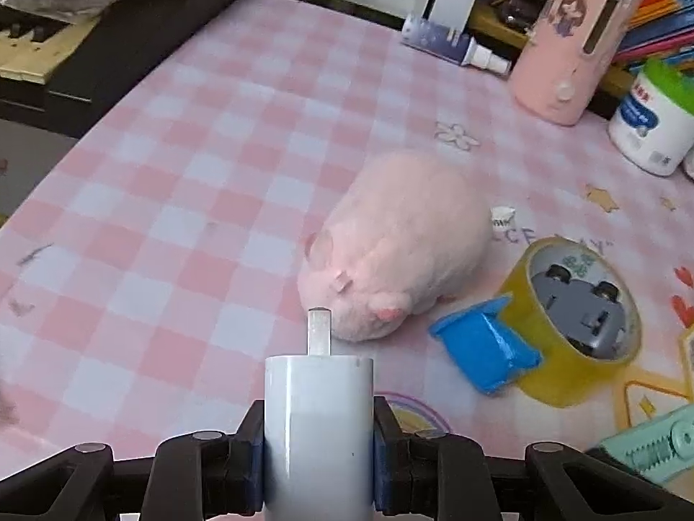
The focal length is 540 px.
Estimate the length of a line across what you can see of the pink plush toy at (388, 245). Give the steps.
Physical size ~ 7.0 cm
Edge pixels: (336, 205), (451, 294)
Size in pixels = sqrt((451 - 336)**2 + (294 - 205)**2) = 145 px
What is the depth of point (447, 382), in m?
0.268
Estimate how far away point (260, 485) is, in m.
0.106
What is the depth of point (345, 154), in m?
0.372
